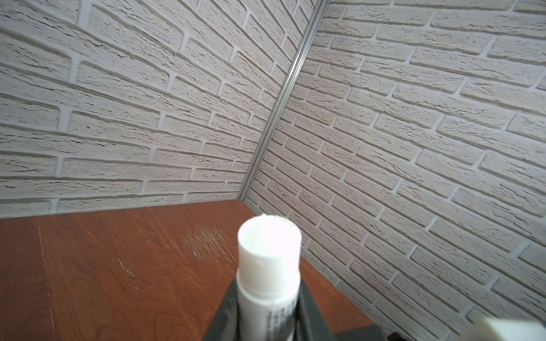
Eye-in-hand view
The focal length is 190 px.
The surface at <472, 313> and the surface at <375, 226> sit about 27.7 cm from each other.
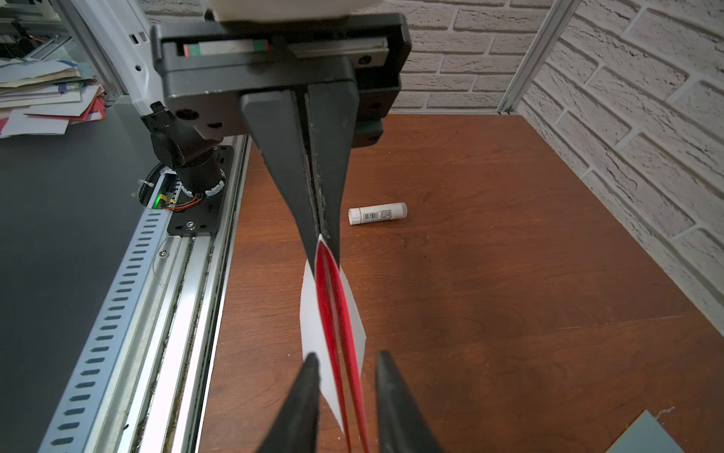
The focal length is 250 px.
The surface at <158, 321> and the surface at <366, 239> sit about 29.4 cm from each other.
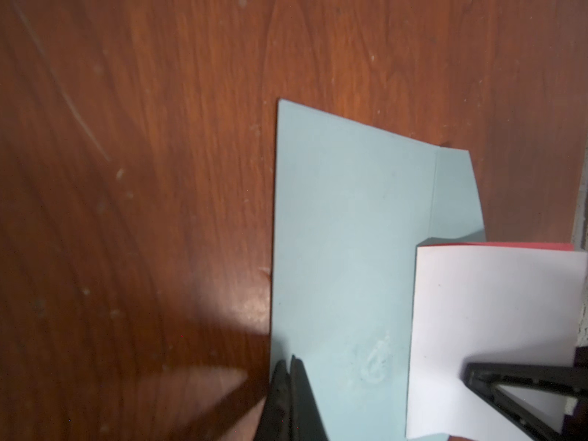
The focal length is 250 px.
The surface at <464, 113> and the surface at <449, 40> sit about 4.3 cm from each other.
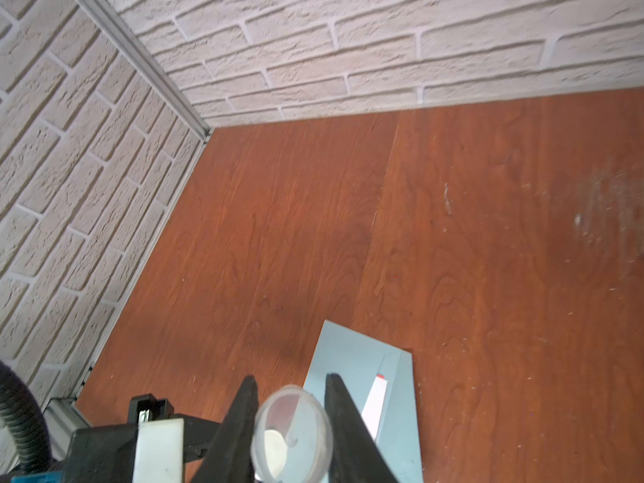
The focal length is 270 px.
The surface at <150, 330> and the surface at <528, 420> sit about 60.2 cm from each other.
